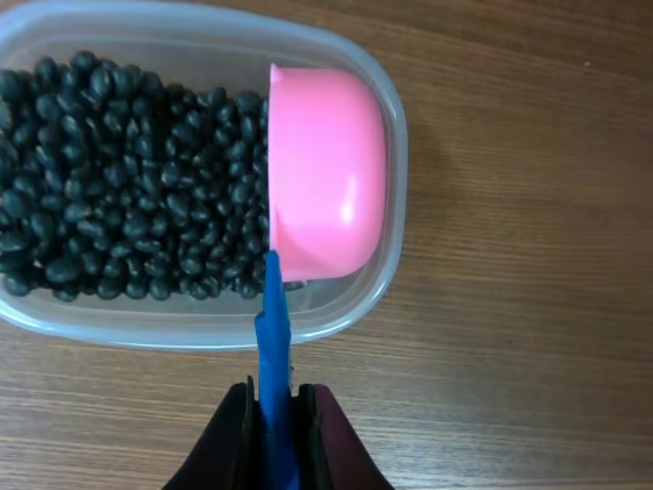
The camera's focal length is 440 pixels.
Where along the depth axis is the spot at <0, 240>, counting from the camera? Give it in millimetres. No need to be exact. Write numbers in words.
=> One hundred thirty-eight millimetres
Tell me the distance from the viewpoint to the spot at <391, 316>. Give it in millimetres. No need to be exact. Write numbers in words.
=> Two hundred fifty-three millimetres
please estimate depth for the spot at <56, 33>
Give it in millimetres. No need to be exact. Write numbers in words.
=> One hundred forty-two millimetres
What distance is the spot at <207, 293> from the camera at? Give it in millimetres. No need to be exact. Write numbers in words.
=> One hundred eighty-three millimetres
